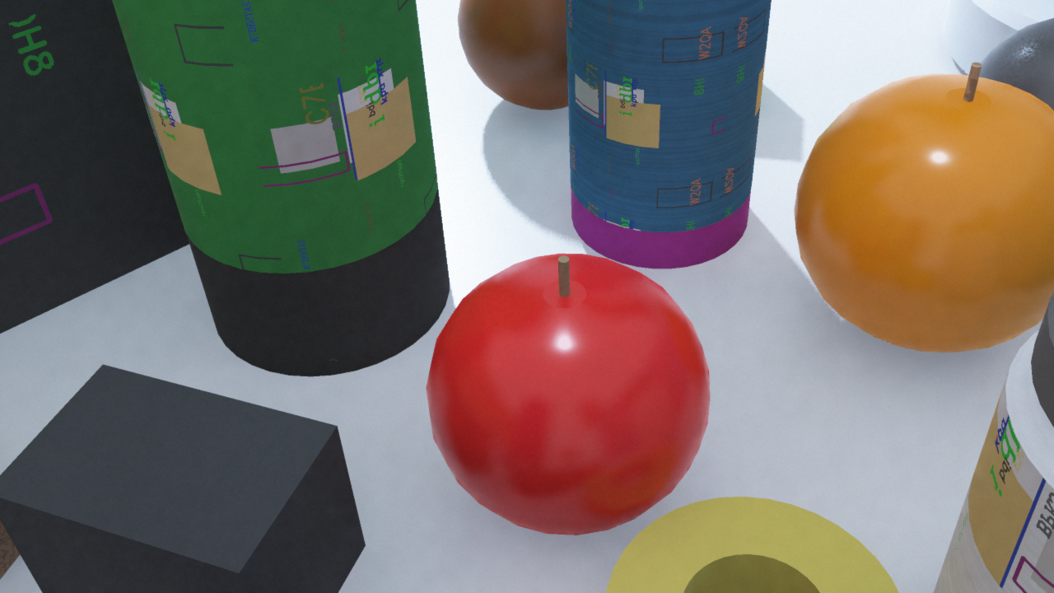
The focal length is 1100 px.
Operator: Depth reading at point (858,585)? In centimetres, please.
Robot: 24.2 cm.
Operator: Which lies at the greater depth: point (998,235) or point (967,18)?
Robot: Point (967,18).
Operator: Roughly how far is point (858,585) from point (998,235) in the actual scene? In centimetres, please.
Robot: 9.5 cm.
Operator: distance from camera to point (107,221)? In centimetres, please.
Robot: 35.2 cm.
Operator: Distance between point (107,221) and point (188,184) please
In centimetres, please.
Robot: 7.7 cm.
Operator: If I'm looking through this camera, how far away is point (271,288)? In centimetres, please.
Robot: 30.4 cm.
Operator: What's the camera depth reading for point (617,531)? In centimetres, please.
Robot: 27.9 cm.
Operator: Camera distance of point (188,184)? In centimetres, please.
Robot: 29.1 cm.
